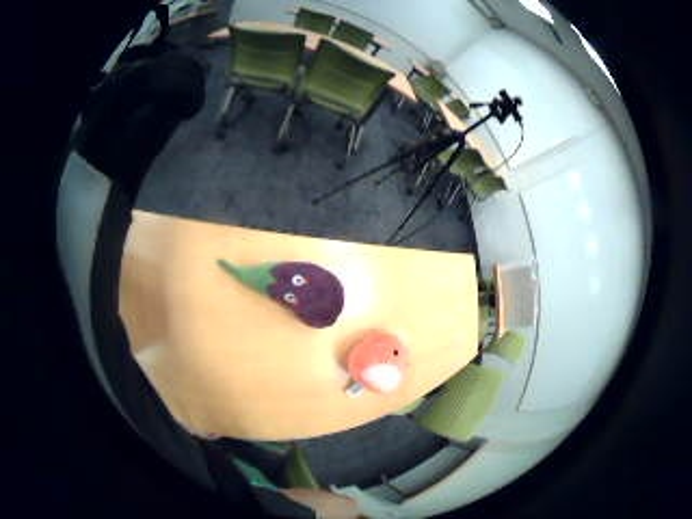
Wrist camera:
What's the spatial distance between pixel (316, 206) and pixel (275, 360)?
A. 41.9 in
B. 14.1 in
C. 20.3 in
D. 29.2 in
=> A.
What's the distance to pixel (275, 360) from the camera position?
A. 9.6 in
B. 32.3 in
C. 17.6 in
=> A.
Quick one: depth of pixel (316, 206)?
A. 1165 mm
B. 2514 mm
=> A.
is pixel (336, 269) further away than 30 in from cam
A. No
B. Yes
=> A.
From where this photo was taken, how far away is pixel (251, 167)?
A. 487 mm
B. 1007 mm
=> B.
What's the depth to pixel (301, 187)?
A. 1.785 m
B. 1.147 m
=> B.
